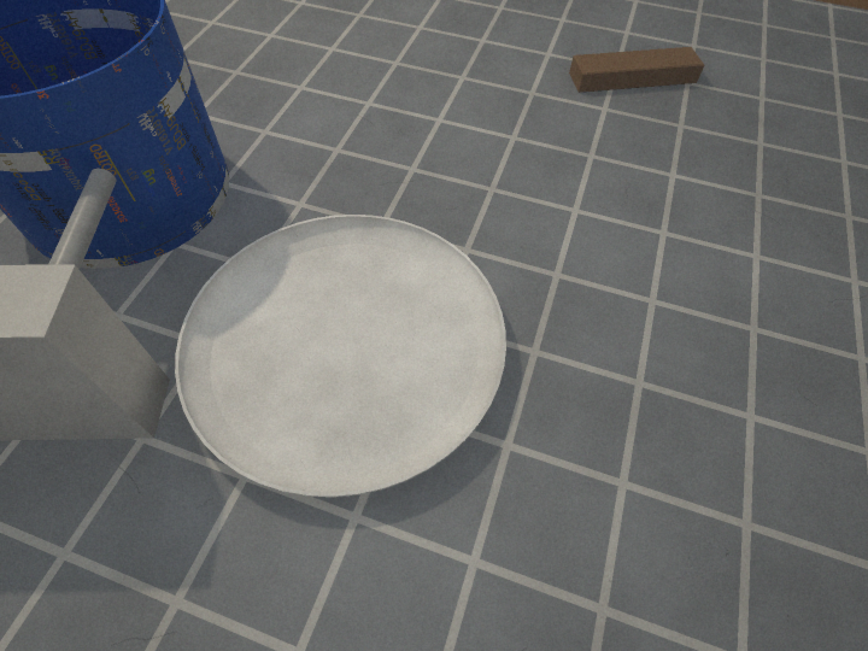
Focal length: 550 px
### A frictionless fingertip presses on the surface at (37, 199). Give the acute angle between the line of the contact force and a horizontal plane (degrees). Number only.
0

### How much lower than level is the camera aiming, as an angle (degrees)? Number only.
57

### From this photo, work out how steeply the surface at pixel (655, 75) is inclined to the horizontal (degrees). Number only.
89

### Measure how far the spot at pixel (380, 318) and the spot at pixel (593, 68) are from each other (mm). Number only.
244

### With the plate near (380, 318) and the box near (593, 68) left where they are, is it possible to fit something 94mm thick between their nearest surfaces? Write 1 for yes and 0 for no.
1

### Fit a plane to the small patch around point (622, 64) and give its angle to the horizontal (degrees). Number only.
2

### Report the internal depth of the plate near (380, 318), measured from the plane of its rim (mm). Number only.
10

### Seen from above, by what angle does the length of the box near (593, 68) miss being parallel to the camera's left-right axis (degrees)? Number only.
9

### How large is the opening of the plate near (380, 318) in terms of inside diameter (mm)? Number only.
151

